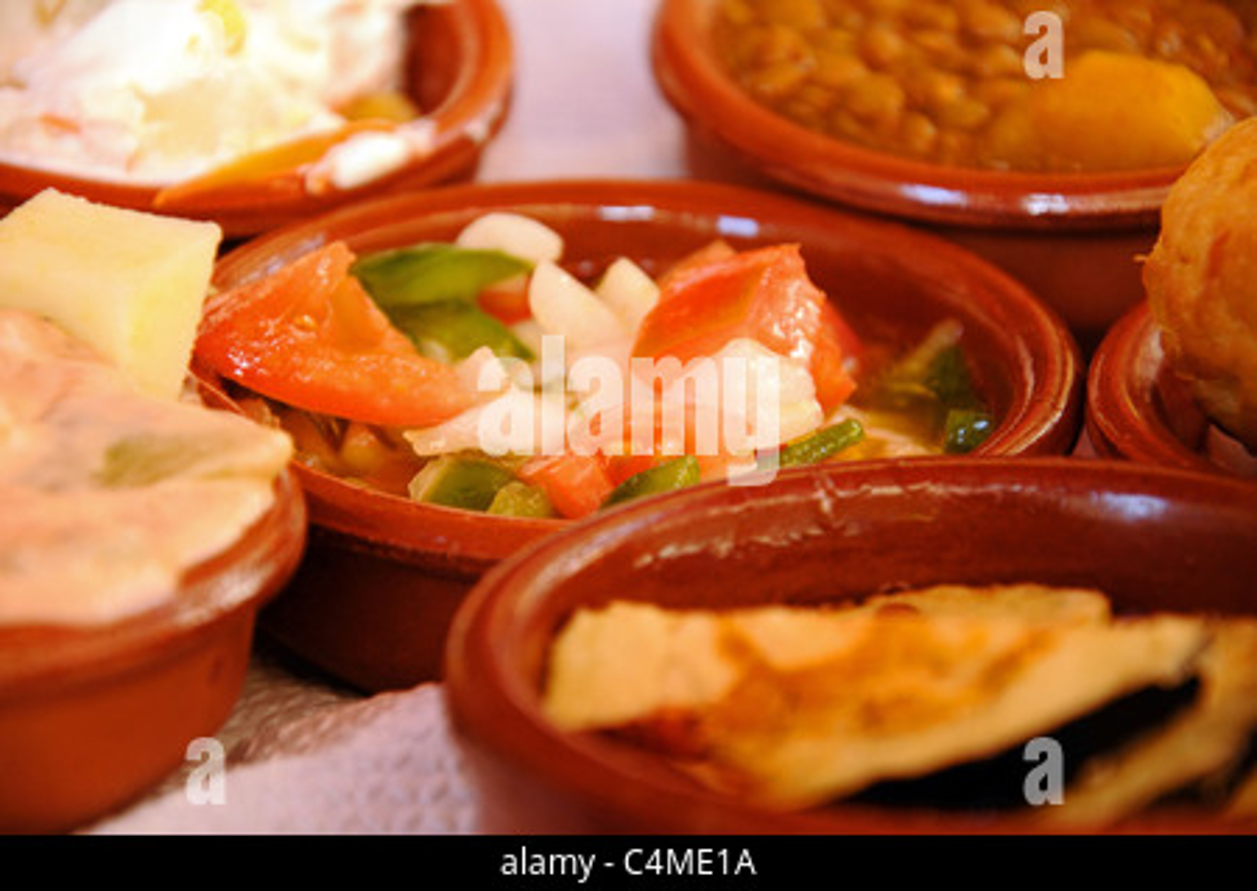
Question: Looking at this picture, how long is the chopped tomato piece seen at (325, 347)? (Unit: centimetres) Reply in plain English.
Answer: Along its longest axis, the chopped tomato piece seen at (325, 347) measures 3.9 cm.

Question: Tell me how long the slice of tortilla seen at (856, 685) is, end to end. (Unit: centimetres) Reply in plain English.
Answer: Measured along its longest side, the slice of tortilla seen at (856, 685) is about 6.6 cm.

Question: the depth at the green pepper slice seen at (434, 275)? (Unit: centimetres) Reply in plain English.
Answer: Looking through the camera, the green pepper slice seen at (434, 275) is about 37.8 cm away.

